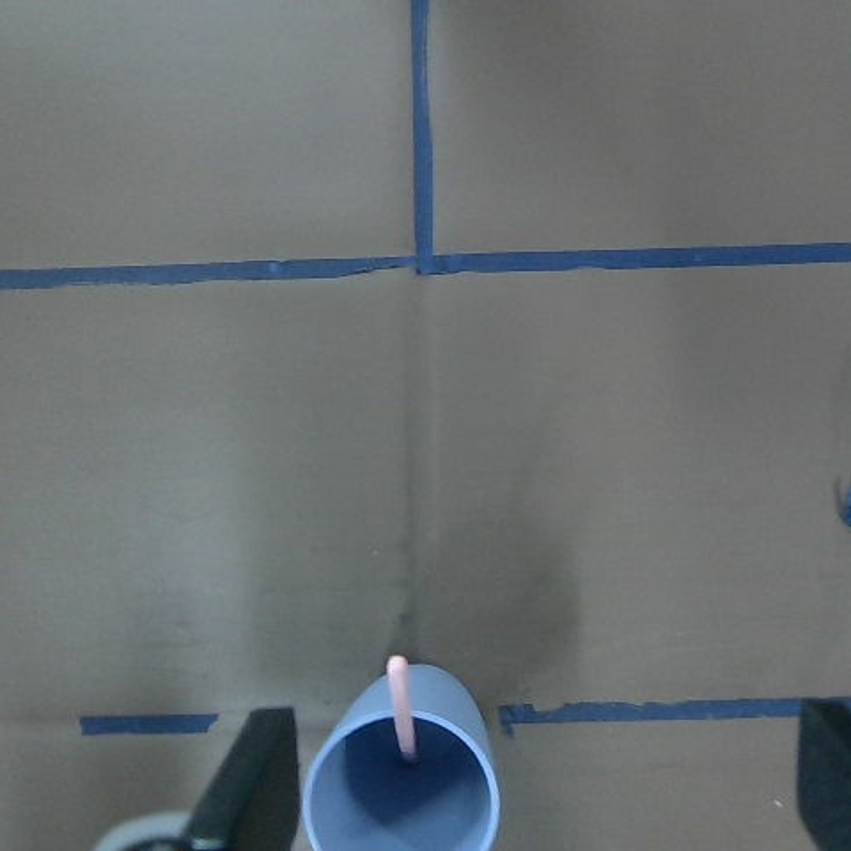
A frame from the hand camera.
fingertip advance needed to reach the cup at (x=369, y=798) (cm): 21.8
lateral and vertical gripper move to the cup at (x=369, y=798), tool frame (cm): left by 6.6, down by 13.9
